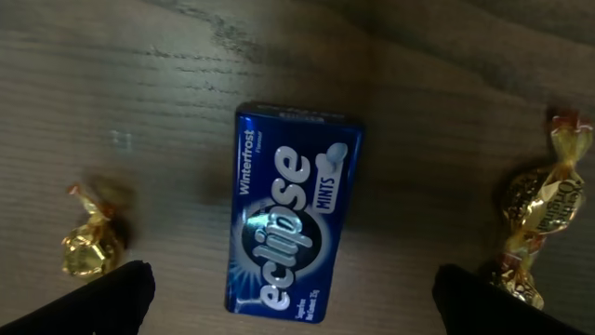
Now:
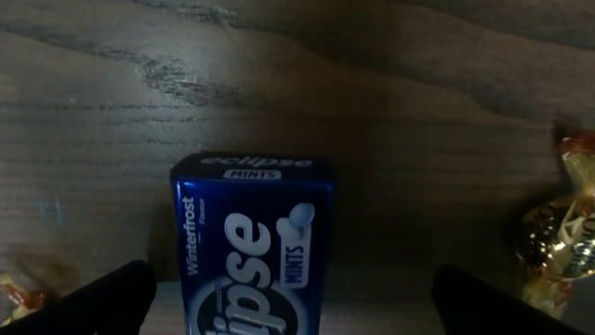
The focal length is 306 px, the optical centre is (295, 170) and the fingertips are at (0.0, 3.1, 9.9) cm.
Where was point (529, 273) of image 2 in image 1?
[511, 227]
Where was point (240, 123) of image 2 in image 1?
[287, 80]
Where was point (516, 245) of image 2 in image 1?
[503, 204]
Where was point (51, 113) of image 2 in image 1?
[135, 57]
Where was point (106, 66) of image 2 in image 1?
[184, 22]
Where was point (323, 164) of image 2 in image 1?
[354, 118]
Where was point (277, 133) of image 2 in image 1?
[317, 91]
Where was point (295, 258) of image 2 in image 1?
[327, 187]
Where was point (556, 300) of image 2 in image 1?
[530, 248]
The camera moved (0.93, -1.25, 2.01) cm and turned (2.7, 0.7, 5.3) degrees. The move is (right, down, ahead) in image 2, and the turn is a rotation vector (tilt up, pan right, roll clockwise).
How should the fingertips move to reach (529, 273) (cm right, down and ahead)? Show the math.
Match in image 1: (511, 227)
Lens distortion: small
Corrected for the turn = (511, 227) rotated by (-2.7, -0.7, -5.3) degrees = (512, 221)
Disparity in y = 221 - 273 = -52 px
Pixels from centre = 221 - 170 = 51 px
Depth = (focal length × move down - pixels from centre × move ahead) / disparity = (306 × (-1.25) - 51 × 2.01) / (-52) = (-382.5 - 102.51) / (-52) = -485.01 / (-52) = 9.3 cm
Right of the camera = (x - centre x) × depth / focal length = (529 - 295) × 9.3 / 306 = 7.1 cm
Down from the camera = (y - centre y) × depth / focal length = (273 - 170) × 9.3 / 306 = 3.1 cm
Offset = (right, down, depth) - fingertips = (7.1, 3.1, 9.3) - (0.0, 3.1, 9.9) = (7.1, 0.0, -0.6) cm
Between the fingers? no
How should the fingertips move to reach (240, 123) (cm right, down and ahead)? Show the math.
Match in image 1: (287, 80)
Lens distortion: small
Corrected for the turn = (287, 80) rotated by (-2.7, -0.7, -5.3) degrees = (276, 97)
Disparity in x = 276 - 240 = 36 px
Pixels from centre = 276 - 295 = -19 px
Depth = (focal length × move right - pixels from centre × move ahead) / disparity = (306 × 0.93 - (-19) × 2.01) / 36 = (284.58 - (-38.19)) / 36 = 322.77 / 36 = 9.0 cm
Right of the camera = (x - centre x) × depth / focal length = (240 - 295) × 9.0 / 306 = -1.6 cm
Down from the camera = (y - centre y) × depth / focal length = (123 - 170) × 9.0 / 306 = -1.4 cm
Offset = (right, down, depth) - fingertips = (-1.6, -1.4, 9.0) - (0.0, 3.1, 9.9) = (-1.6, -4.5, -0.9) cm
Between the fingers? no
